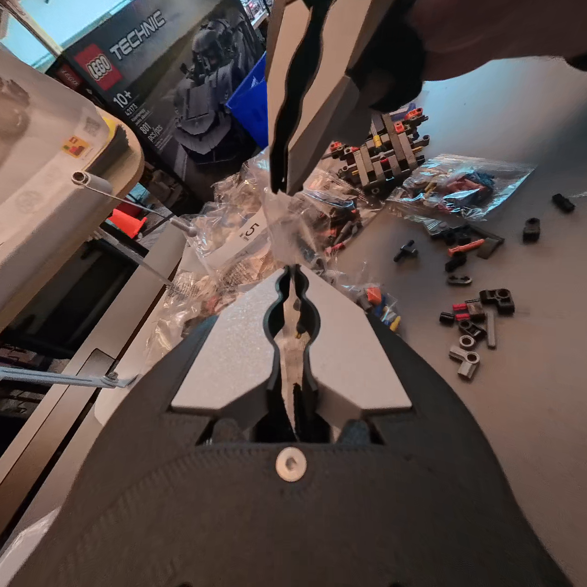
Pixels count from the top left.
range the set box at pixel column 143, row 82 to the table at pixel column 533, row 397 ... 56.4 cm
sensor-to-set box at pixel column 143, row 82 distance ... 36.7 cm
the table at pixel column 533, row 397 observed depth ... 13.4 cm
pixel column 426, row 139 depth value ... 25.7 cm
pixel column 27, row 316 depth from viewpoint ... 92.5 cm
